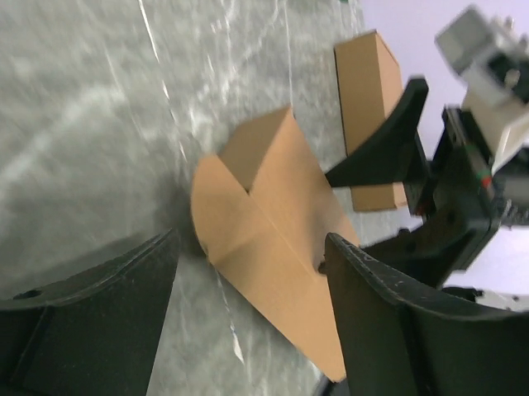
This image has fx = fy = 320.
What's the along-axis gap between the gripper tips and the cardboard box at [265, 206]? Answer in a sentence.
Along where the gripper points, the separation between its tips and the cardboard box at [265, 206] is 4.7 centimetres.

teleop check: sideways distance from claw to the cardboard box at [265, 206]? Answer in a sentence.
With respect to the gripper tips, the lateral displacement of the cardboard box at [265, 206] is 0.7 centimetres right.

